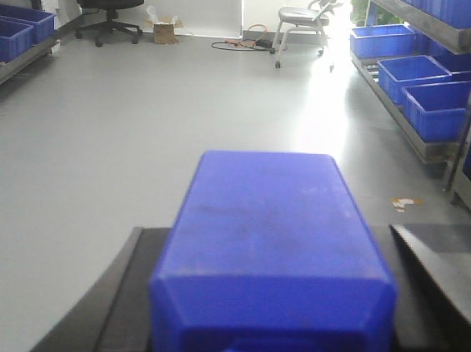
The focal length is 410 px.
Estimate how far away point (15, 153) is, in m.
2.04
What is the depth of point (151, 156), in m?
2.09
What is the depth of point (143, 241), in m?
0.10
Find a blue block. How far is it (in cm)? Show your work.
Pixel: (271, 267)
Edges: (162, 253), (378, 253)
Size in pixels = 378 - 162 = 216 px
True size ≈ 4.0 cm
Distance from the camera = focal length * true size / size in pixels = 410 * 4.0 / 216 = 7.6 cm
